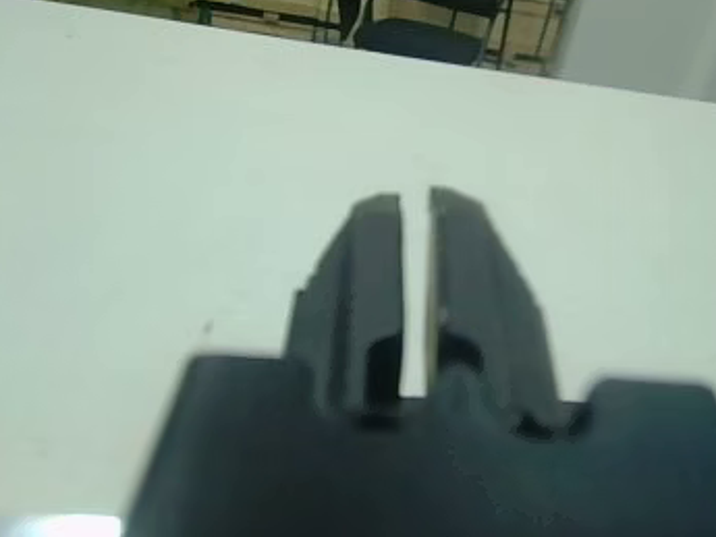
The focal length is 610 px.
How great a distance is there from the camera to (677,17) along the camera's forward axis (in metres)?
2.442

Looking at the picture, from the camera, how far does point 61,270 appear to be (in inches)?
10.17

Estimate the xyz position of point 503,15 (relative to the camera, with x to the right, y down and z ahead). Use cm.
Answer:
(61.0, -106.6, 251.0)

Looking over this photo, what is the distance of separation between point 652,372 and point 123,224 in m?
0.245

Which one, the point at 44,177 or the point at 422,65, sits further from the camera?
the point at 422,65

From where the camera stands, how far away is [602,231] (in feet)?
1.170

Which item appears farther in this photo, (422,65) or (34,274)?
(422,65)

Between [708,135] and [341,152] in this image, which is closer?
[341,152]

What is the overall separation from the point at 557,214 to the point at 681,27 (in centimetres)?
262.2

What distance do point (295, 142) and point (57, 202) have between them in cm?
15.6

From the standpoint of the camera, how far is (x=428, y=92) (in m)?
0.555

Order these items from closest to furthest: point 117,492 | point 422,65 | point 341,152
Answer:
1. point 117,492
2. point 341,152
3. point 422,65

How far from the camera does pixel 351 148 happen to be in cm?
41.2

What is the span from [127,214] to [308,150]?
133 millimetres

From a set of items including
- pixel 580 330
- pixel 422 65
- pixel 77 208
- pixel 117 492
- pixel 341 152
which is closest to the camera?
pixel 117 492

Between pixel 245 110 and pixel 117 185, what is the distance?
147mm

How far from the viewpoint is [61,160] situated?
0.339m

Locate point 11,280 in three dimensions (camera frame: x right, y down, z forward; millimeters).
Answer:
(-133, 5, 249)

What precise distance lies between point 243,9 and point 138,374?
2.572m

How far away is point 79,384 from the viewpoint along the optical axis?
0.208 m

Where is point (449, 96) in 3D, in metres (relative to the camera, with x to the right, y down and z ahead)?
(0.083, -0.158, 0.551)

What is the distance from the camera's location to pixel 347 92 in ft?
1.702

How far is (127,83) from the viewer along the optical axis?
1.498 ft
